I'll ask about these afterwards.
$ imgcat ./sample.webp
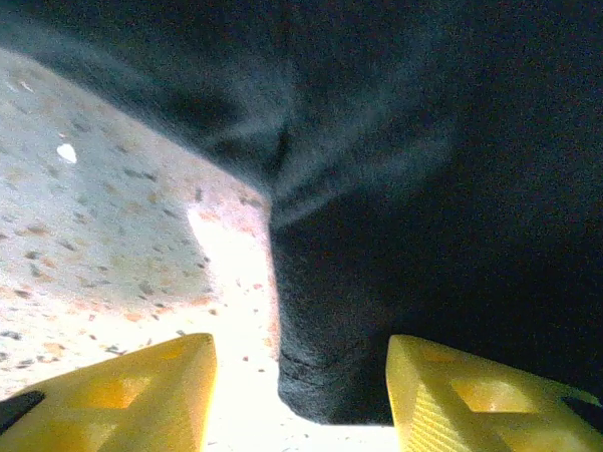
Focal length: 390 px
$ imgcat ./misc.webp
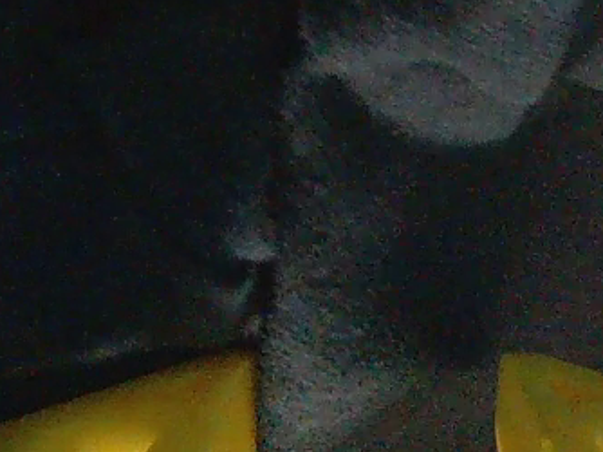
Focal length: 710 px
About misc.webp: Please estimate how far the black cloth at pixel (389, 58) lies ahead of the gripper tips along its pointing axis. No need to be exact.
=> 1 cm
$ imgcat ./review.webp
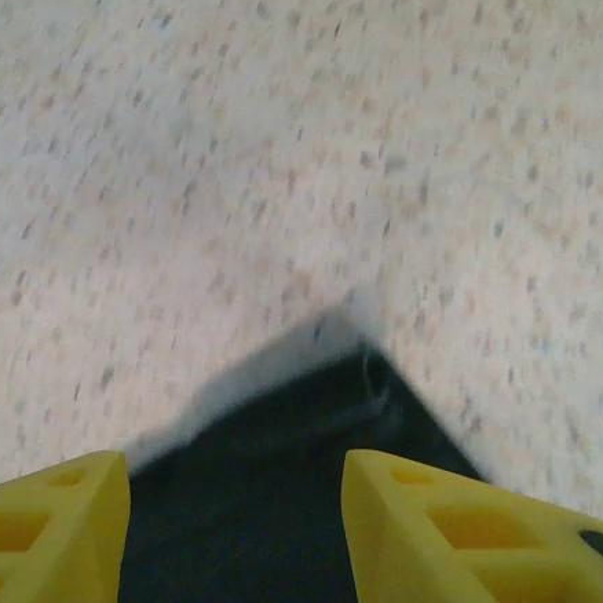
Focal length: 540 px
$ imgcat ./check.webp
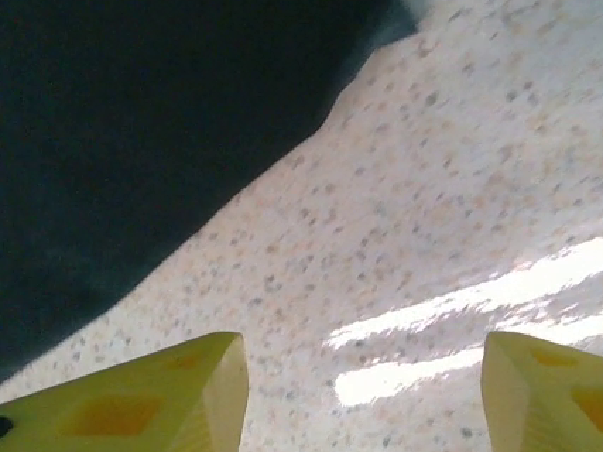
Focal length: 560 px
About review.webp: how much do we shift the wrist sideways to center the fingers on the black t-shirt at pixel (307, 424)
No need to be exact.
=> 2 cm right
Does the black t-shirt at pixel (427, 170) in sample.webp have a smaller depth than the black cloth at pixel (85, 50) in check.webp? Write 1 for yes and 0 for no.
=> 1
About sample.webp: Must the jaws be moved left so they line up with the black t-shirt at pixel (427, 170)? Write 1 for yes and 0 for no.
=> 0
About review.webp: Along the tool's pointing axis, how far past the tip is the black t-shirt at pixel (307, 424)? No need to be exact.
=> 4 cm
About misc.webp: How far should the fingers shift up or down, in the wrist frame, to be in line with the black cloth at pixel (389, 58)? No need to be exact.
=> 4 cm up
